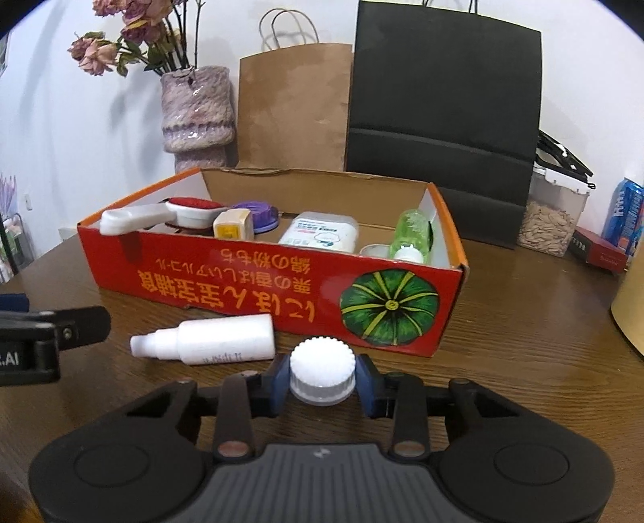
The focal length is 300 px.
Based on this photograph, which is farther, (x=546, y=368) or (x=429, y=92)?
(x=429, y=92)

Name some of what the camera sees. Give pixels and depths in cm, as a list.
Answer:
- white spray bottle [209, 342]: 16.3 cm
- green bottle [410, 233]: 22.1 cm
- seed jar [551, 225]: 32.8 cm
- vase [197, 116]: 38.5 cm
- white-and-red brush [153, 213]: 21.2 cm
- red cardboard box [257, 277]: 18.3 cm

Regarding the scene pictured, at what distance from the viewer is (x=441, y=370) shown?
181mm

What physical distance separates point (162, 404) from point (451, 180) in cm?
38.2

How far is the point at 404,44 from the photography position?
0.880 ft

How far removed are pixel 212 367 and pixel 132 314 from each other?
0.102 m

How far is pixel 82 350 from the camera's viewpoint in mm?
174

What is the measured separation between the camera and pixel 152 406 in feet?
0.235

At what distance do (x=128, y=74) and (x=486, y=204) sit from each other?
2.668 ft

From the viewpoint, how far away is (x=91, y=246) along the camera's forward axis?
0.211 meters

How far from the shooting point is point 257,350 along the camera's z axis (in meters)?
0.168

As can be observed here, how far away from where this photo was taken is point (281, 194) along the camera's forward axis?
383 mm

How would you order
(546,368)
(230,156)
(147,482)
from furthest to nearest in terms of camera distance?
(230,156) > (546,368) > (147,482)

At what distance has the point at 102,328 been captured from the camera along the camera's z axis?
0.398ft

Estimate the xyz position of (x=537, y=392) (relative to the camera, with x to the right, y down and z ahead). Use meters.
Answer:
(0.148, 0.070, 0.160)

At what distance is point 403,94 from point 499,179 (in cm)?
16.2

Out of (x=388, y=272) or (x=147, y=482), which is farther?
(x=388, y=272)

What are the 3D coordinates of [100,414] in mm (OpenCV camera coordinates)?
(-136, 76, 134)
